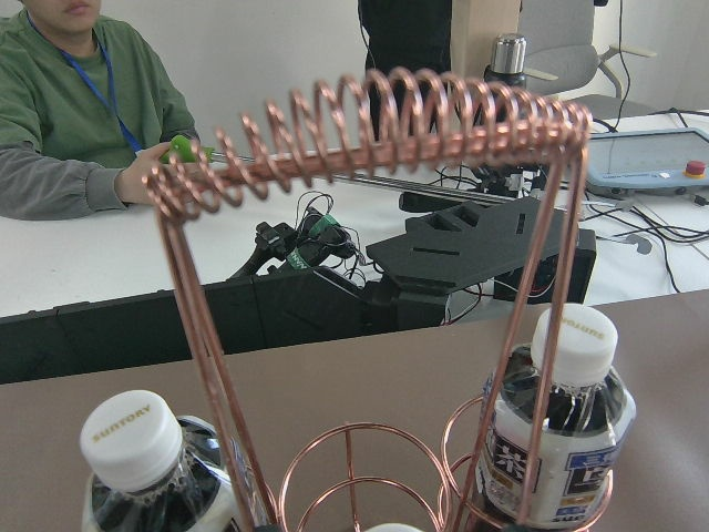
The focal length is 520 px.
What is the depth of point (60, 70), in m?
1.048
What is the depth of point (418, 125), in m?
0.101
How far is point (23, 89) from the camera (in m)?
0.999
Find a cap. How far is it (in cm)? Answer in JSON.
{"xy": [131, 435], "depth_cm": 17.3}
